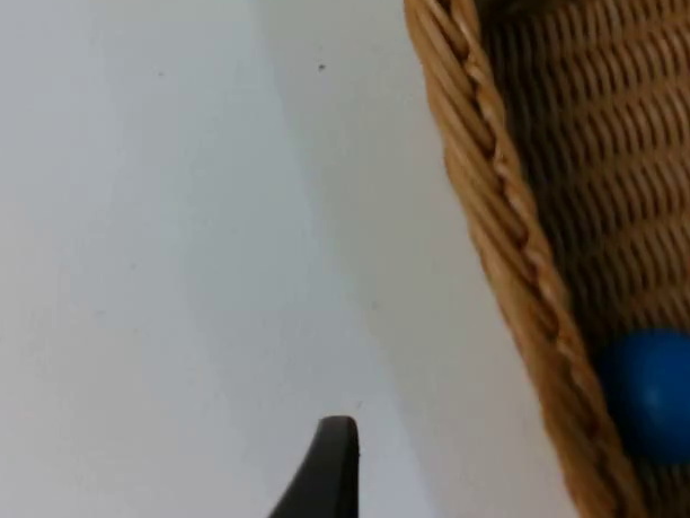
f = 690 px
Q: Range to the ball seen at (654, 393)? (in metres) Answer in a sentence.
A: Measured from the camera, the ball seen at (654, 393) is 0.204 metres away.
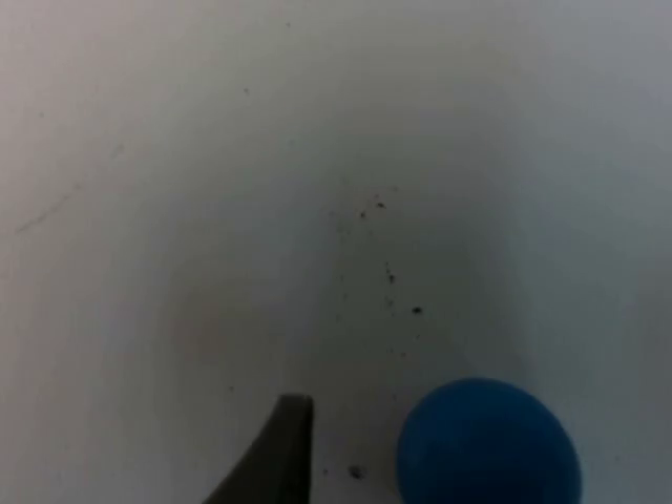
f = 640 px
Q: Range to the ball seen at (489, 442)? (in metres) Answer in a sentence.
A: Measured from the camera, the ball seen at (489, 442) is 0.140 metres away.
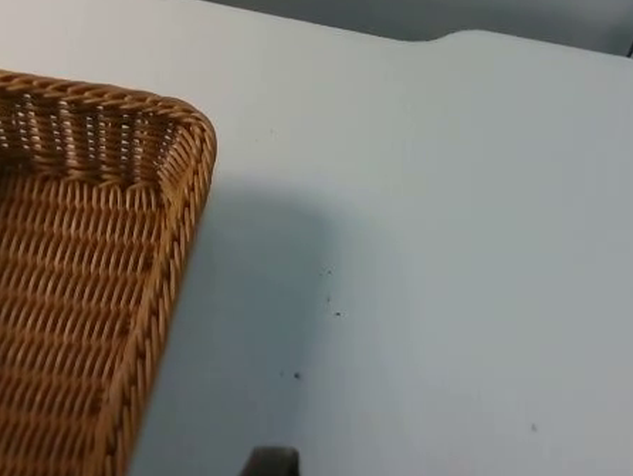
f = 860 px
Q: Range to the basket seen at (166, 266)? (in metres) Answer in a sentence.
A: Measured from the camera, the basket seen at (166, 266) is 0.454 metres away.
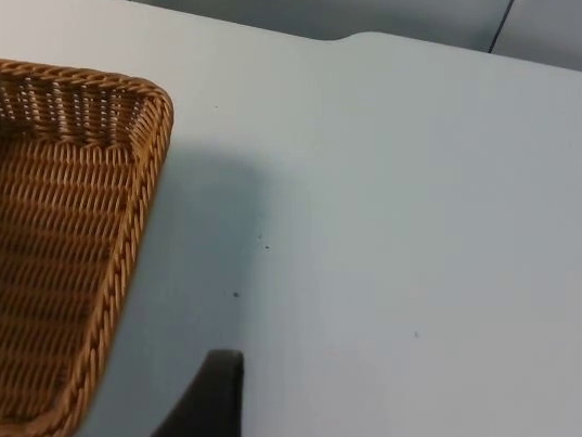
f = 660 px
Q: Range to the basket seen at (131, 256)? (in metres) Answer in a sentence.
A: Measured from the camera, the basket seen at (131, 256) is 0.434 metres away.
